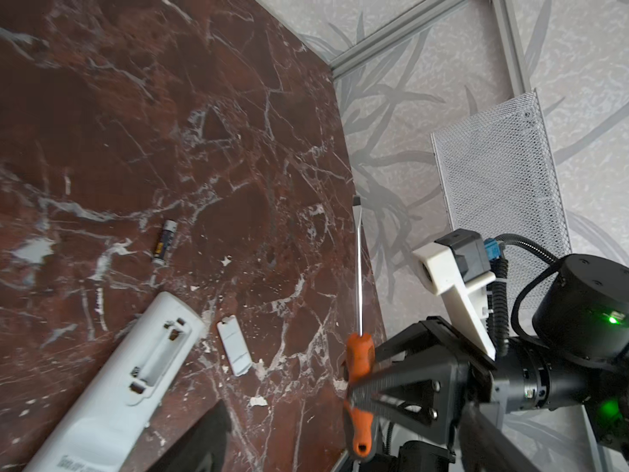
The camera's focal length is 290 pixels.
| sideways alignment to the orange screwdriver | Right 0.015 metres |
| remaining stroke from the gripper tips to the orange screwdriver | 0.087 metres |
